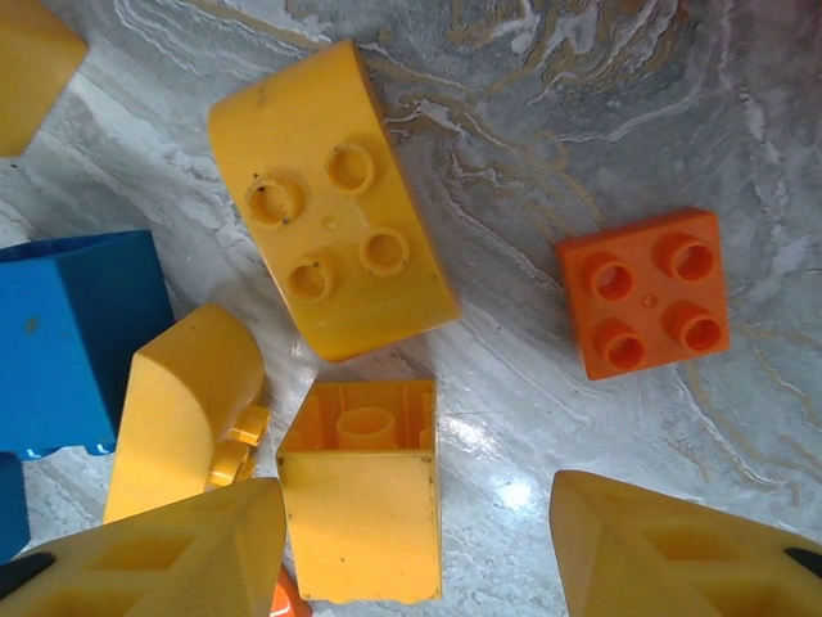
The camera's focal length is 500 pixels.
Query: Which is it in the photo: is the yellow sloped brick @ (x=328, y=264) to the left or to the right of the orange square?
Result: left
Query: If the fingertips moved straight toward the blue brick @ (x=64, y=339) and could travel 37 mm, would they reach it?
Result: No
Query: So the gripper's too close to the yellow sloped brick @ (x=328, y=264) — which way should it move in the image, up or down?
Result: down
